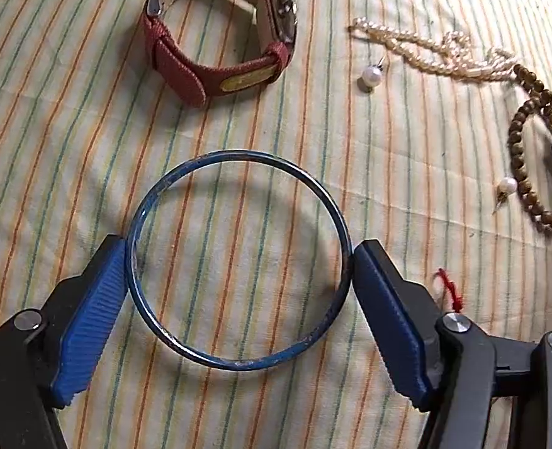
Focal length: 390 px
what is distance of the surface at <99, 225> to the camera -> 5 inches
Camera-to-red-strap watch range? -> 6 inches
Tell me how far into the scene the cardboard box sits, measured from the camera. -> cardboard box not visible
